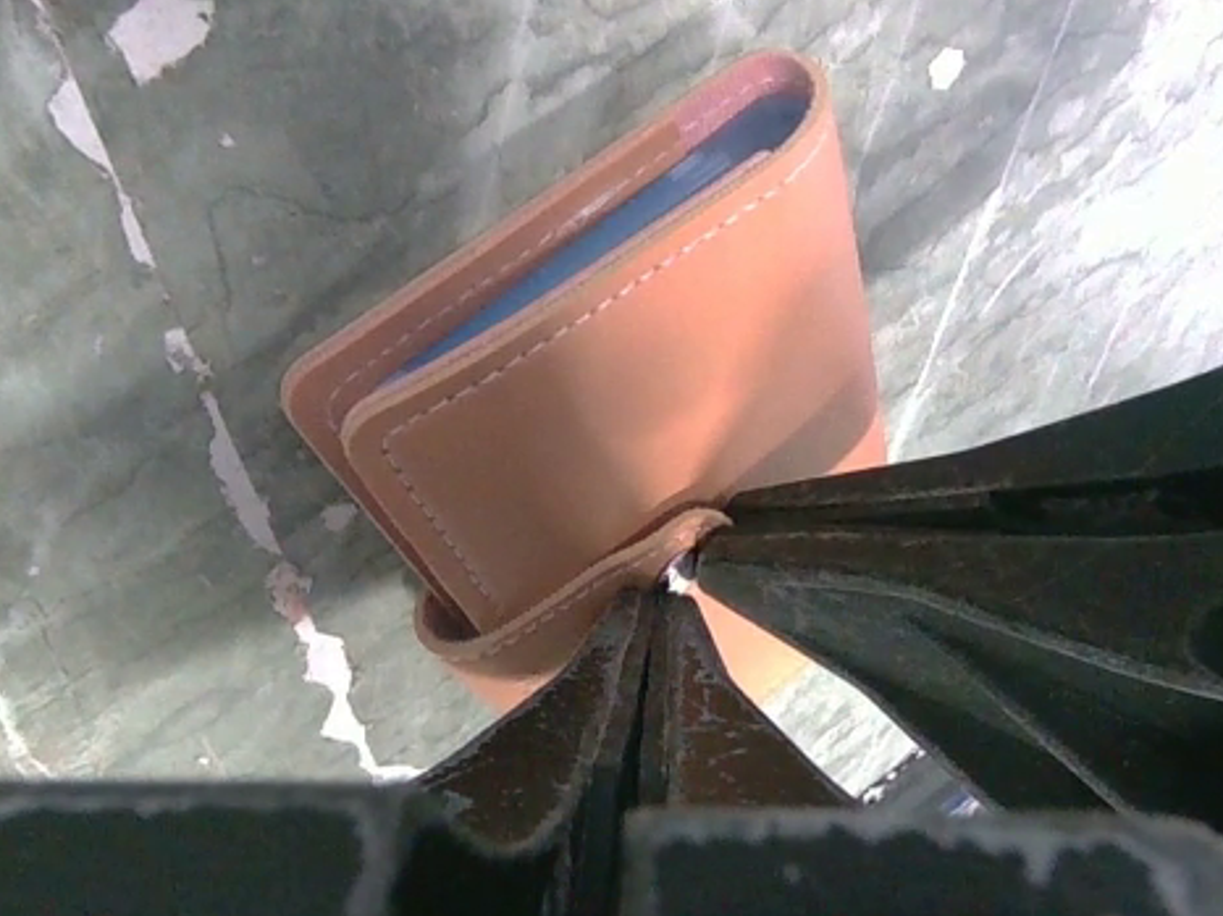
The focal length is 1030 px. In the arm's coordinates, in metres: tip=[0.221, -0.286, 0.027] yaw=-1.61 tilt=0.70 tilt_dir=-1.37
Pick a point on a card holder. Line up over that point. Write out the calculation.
Card holder: pixel (539, 465)
Where the gripper would land: (706, 614)
Offset right in the picture ≈ -0.019 m
Offset up in the picture ≈ 0.033 m
Picture right, in the arm's axes = (cos(yaw), sin(yaw)) = (cos(-1.61), sin(-1.61)) = (-0.039, -0.999)
Picture up, in the arm's axes = (-sin(yaw), cos(yaw)) = (0.999, -0.039)
Move = offset right × picture right + offset up × picture up = -0.019 × (-0.039, -0.999) + 0.033 × (0.999, -0.039) = (0.034, 0.018) m
Target = tip + move = (0.221, -0.286) + (0.034, 0.018) = (0.255, -0.268) m
Distance to move = √(0.034² + 0.018²) = 0.038 m
Already lined up (within 0.02 m)? 0.038 ≥ 0.02, so no
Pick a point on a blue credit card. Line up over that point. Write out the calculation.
Blue credit card: pixel (772, 116)
Where the gripper would land: (706, 614)
Offset right in the picture ≈ 0.023 m
Offset up in the picture ≈ 0.063 m
Picture right, in the arm's axes = (cos(yaw), sin(yaw)) = (cos(-1.61), sin(-1.61)) = (-0.039, -0.999)
Picture up, in the arm's axes = (-sin(yaw), cos(yaw)) = (0.999, -0.039)
Move = offset right × picture right + offset up × picture up = 0.023 × (-0.039, -0.999) + 0.063 × (0.999, -0.039) = (0.062, -0.025) m
Target = tip + move = (0.221, -0.286) + (0.062, -0.025) = (0.283, -0.311) m
Distance to move = √(0.062² + (-0.025)²) = 0.067 m
Already lined up (within 0.02 m)? 0.067 ≥ 0.02, so no
